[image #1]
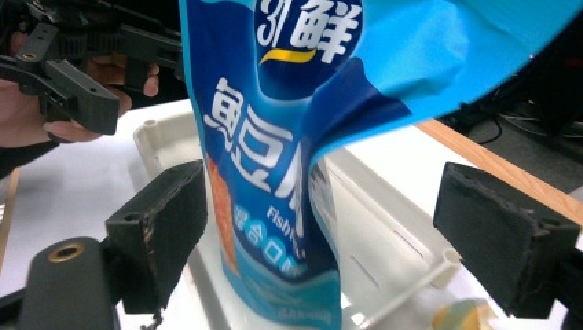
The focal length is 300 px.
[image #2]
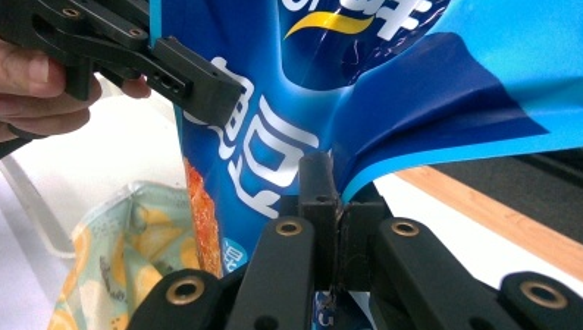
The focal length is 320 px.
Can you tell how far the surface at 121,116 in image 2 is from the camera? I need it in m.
0.481 m
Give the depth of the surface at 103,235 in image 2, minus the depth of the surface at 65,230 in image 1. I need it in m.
-0.086 m
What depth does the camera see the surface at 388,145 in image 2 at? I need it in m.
0.082 m
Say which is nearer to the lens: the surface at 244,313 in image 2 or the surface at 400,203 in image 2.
The surface at 244,313 in image 2
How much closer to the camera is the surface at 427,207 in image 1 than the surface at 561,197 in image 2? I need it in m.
1.031 m
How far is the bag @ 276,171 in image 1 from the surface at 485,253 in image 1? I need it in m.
0.089 m
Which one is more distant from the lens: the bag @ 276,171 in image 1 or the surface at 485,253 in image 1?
The bag @ 276,171 in image 1
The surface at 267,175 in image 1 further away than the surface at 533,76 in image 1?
No
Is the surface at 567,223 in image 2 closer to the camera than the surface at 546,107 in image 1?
Yes
